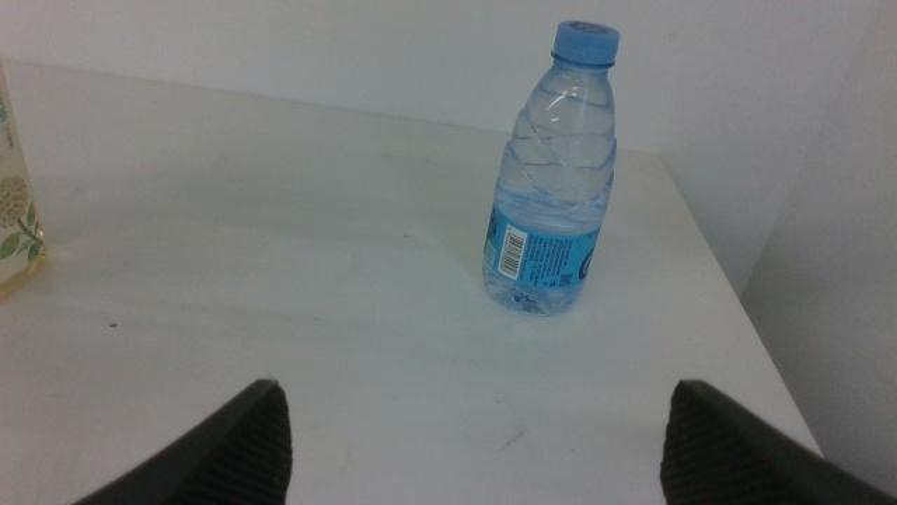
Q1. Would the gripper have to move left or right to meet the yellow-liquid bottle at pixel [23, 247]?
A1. left

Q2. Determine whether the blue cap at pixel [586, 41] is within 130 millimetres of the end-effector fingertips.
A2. no

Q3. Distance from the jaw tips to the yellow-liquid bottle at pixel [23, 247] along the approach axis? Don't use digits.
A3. two hundred twenty-six millimetres

